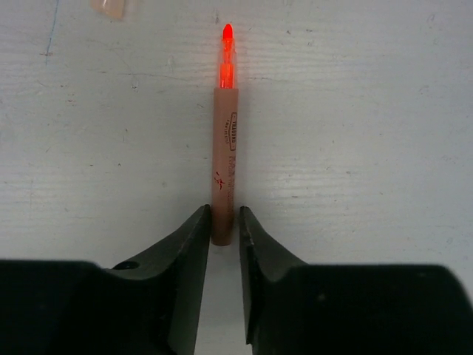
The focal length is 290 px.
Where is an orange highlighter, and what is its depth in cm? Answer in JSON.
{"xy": [225, 92], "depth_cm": 12.6}
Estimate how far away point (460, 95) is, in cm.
13.5
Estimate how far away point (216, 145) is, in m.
0.134
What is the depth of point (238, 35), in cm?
12.6
